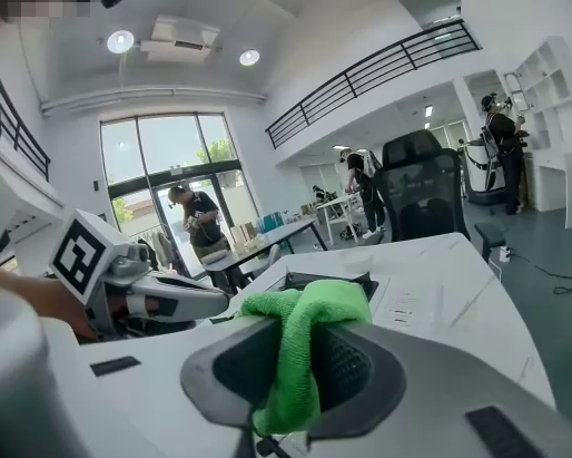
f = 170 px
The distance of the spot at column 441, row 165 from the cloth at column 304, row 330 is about 1.079m.
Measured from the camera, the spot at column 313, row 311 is 0.084m away.
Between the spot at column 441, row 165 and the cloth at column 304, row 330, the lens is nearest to the cloth at column 304, row 330.
